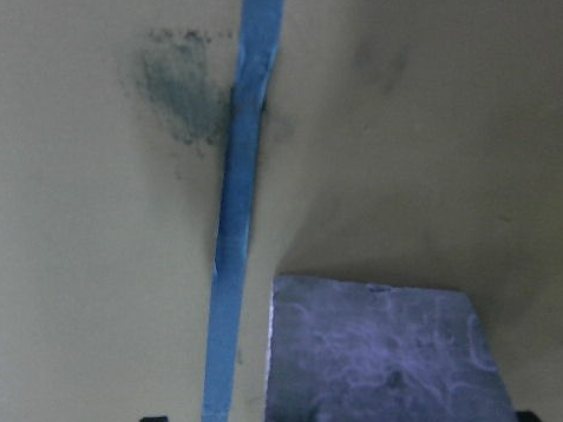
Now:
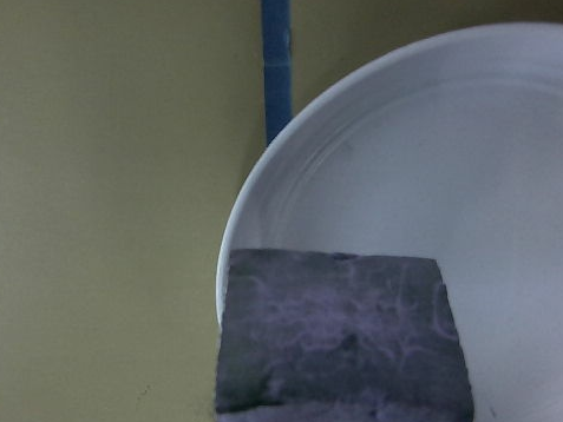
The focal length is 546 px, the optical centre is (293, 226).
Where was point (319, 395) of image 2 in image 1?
moved
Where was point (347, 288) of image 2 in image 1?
moved
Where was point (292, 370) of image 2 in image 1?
moved
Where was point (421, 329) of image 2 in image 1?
moved
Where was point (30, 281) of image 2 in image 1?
out of view
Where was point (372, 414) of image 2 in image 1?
moved
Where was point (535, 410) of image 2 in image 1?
out of view
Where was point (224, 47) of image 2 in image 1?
out of view
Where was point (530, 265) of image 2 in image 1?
out of view
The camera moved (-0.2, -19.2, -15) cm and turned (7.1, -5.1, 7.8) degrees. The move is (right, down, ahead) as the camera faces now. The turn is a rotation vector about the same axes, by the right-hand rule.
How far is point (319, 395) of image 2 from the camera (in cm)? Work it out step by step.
Same point in image 1: it moved, so can't triangulate
Depth by eye ≈ 11.2 cm
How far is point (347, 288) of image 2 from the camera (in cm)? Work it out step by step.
Same point in image 1: it moved, so can't triangulate
Depth by eye ≈ 13.6 cm
